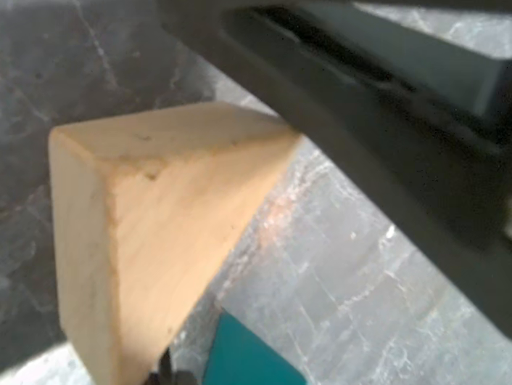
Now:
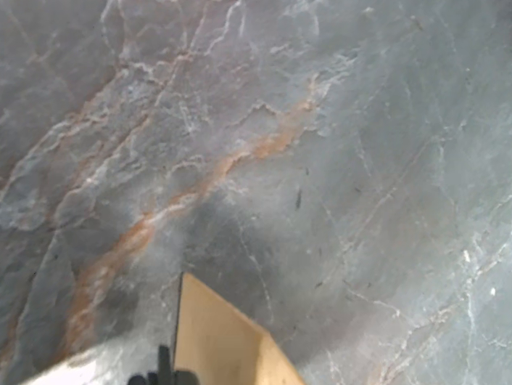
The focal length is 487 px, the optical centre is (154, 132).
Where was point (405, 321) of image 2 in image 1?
hidden
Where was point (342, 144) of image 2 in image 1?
out of view
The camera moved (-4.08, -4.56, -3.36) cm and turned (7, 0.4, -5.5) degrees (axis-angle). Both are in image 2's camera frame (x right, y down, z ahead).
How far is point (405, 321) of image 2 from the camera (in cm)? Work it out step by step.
Same point in image 1: hidden, so can't triangulate
Depth by eye ~ 16.6 cm
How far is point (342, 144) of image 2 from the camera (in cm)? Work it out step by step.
Same point in image 1: out of view, so can't triangulate
Depth by eye ~ 13.7 cm
